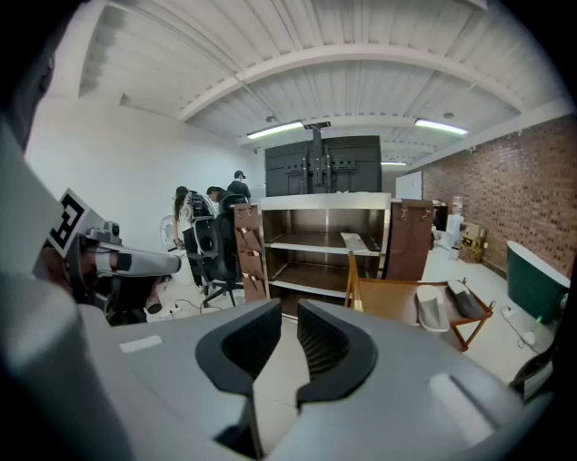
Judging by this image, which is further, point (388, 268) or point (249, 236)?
point (249, 236)

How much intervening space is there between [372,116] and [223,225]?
11.567 ft

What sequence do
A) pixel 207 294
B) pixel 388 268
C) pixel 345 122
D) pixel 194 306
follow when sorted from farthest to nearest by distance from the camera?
1. pixel 345 122
2. pixel 207 294
3. pixel 194 306
4. pixel 388 268

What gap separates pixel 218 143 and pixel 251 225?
304.3 cm

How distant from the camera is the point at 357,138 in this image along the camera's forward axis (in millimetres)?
1060

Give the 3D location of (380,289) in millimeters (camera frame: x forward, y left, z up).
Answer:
(526, -415, -270)

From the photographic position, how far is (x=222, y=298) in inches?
59.45

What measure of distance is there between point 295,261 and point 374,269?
740 millimetres

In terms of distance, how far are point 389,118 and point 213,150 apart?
3.931 m

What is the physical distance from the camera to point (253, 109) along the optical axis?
2.076m

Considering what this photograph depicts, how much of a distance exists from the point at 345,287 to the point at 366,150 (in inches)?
46.61

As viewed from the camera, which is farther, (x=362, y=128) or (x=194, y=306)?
(x=362, y=128)

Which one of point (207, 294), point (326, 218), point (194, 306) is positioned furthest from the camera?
point (207, 294)

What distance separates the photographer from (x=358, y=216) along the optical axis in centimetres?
101.5

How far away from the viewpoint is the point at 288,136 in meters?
3.264

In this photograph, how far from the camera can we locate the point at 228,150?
3.019 m

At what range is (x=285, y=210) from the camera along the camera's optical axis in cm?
122.7

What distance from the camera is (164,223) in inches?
65.83

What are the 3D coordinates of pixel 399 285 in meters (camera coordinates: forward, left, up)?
(0.522, -0.526, -0.261)

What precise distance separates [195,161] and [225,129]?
110.7cm

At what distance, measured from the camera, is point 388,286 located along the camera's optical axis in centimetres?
53.4

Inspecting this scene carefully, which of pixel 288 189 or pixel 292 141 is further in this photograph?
pixel 292 141

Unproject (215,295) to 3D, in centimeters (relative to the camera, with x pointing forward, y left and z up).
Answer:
(138.4, 83.3, -74.4)
